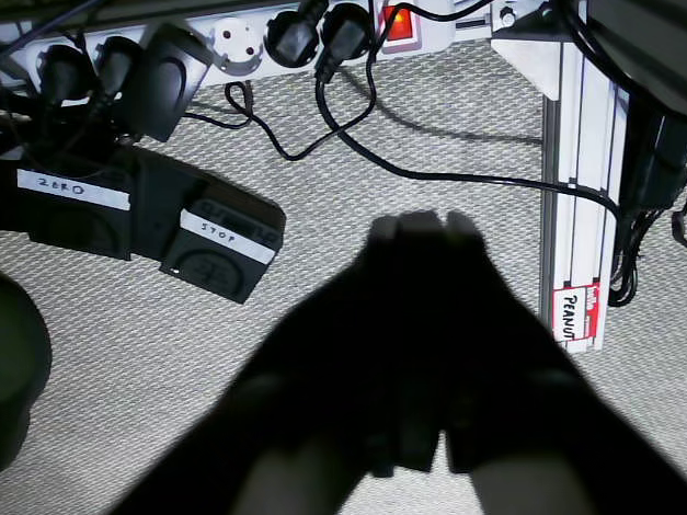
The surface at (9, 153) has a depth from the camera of 21.8 inches.
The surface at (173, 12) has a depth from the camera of 17.8 inches.
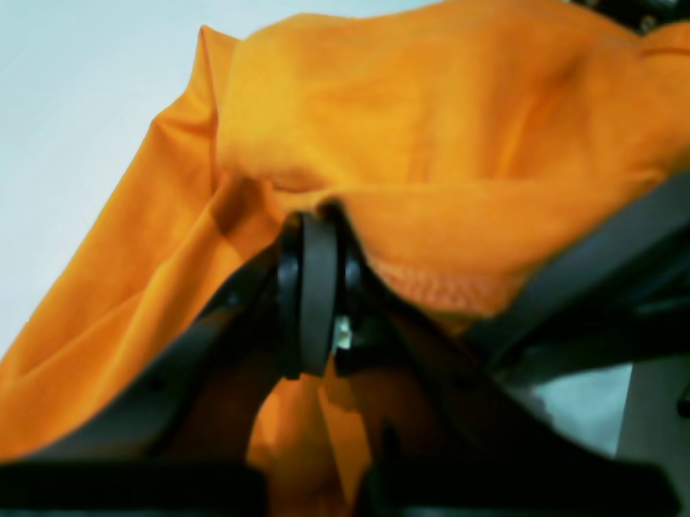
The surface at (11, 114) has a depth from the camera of 5.5 inches.
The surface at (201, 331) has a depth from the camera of 2.9 inches.
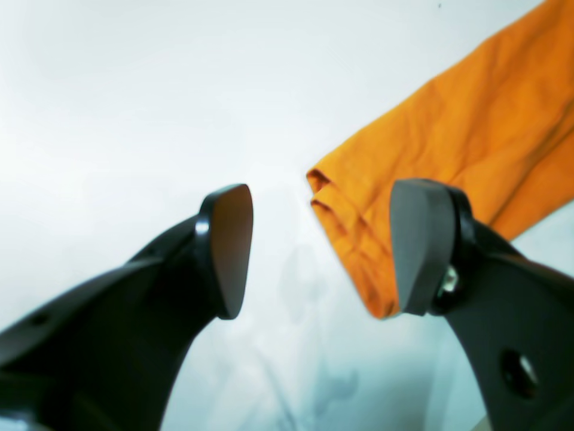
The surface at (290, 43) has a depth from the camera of 10.4 inches.
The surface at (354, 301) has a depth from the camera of 9.8 inches.
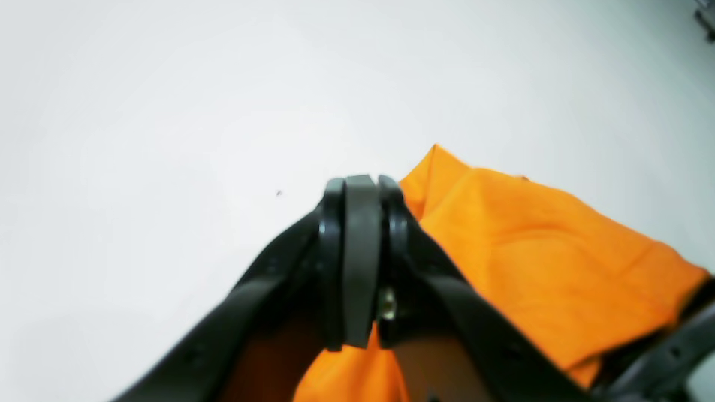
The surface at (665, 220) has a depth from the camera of 14.1 inches.
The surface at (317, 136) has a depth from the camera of 10.3 inches.
